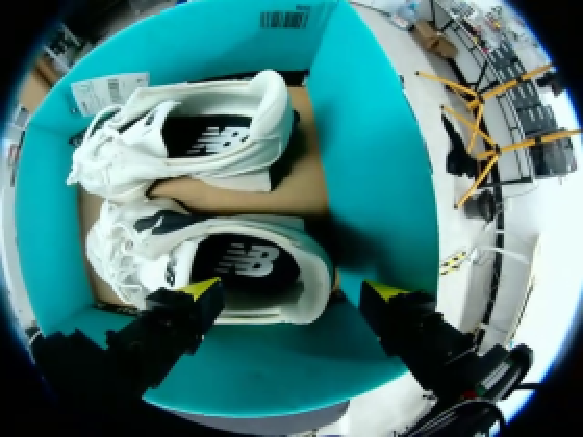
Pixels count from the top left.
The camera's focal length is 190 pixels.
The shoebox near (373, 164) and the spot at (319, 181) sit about 4.0 in from each other.
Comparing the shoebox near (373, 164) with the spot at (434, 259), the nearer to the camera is the spot at (434, 259).
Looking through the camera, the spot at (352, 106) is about 5.0 in away.
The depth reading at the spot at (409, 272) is 3.8 in.
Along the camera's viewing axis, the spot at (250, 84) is 4.7 in out.
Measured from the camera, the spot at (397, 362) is 3.3 in away.
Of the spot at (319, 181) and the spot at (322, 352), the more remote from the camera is the spot at (319, 181).
